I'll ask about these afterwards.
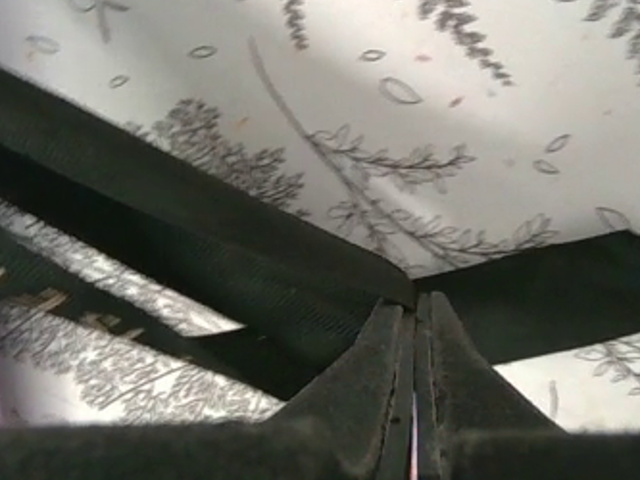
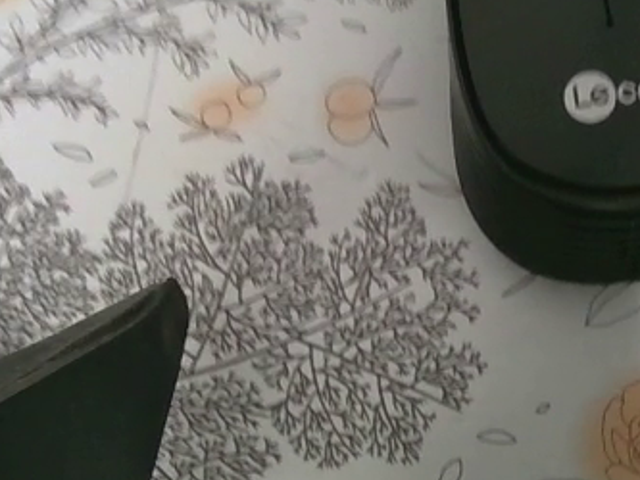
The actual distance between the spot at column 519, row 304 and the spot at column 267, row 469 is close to 6.2 cm.
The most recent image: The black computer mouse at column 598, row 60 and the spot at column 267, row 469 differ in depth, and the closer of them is the black computer mouse at column 598, row 60.
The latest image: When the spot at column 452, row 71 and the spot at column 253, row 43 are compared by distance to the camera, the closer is the spot at column 452, row 71.
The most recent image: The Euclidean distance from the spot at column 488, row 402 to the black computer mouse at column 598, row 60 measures 7.2 cm.
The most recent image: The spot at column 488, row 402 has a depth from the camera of 15.5 cm.
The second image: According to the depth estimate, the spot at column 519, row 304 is 15.7 cm from the camera.
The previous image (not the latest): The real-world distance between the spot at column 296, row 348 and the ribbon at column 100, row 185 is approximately 5.2 cm.
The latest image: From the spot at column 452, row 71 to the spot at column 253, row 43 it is 5.0 cm.
